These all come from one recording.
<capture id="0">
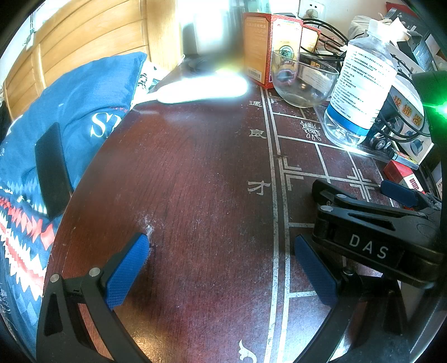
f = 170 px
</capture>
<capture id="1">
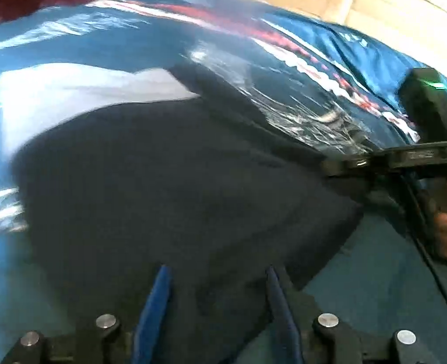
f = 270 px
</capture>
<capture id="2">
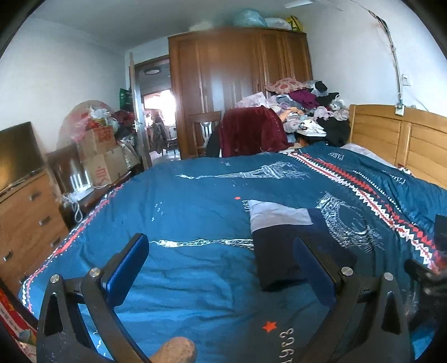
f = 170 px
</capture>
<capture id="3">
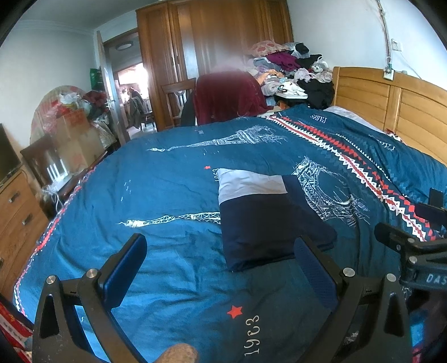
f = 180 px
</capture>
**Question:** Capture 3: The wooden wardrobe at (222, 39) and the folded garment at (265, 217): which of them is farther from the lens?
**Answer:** wooden wardrobe

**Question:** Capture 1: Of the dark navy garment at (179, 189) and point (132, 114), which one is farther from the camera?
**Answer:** point (132, 114)

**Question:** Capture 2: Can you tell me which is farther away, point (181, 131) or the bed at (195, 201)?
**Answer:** point (181, 131)

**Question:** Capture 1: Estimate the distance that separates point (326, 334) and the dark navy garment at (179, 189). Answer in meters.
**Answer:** 0.148

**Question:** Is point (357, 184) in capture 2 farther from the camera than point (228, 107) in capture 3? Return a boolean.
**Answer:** false

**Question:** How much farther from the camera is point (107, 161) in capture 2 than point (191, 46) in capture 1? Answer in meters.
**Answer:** 0.906

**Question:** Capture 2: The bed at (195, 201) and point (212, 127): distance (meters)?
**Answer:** 1.572

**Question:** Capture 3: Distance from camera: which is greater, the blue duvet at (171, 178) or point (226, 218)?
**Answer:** blue duvet at (171, 178)

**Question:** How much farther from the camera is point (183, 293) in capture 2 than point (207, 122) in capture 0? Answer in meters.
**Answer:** 0.070

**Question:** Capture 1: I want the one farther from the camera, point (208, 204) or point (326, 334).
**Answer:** point (208, 204)

